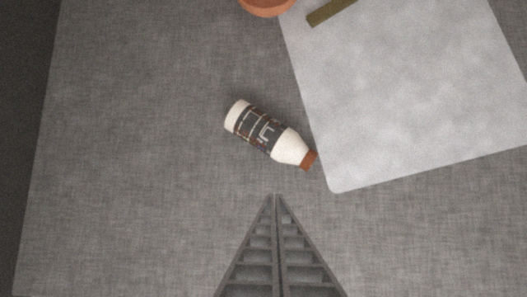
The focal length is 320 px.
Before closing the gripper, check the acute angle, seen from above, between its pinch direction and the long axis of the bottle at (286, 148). 32 deg
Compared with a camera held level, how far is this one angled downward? 77 deg
